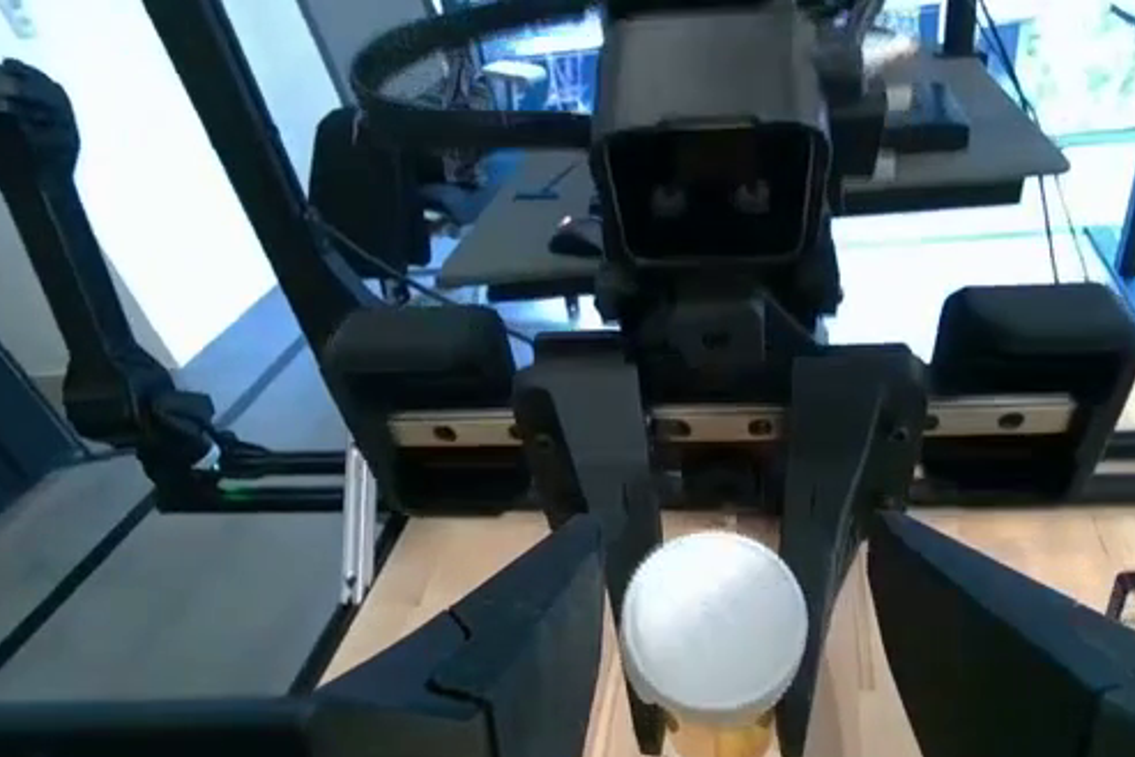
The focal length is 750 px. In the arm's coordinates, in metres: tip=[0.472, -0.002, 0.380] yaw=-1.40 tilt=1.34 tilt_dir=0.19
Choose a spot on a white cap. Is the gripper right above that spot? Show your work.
White cap: at (712, 622)
Going straight down, the gripper lands at: (750, 563)
Offset right in the picture ≈ -0.006 m
Offset up in the picture ≈ -0.008 m
Picture right, in the arm's axes = (cos(yaw), sin(yaw)) = (cos(-1.40), sin(-1.40)) = (0.170, -0.985)
Picture up, in the arm's axes = (-sin(yaw), cos(yaw)) = (0.985, 0.170)
Move = offset right · picture right + offset up · picture up = -0.006 · (0.170, -0.985) + (-0.008) · (0.985, 0.170) = (-0.009, 0.005) m
Goal = tip + move = (0.472, -0.002) + (-0.009, 0.005) = (0.463, 0.003) m
Distance to move = √((-0.009)² + 0.005²) = 0.010 m
Lined up (within 0.02 m)? 0.010 < 0.02, so yes
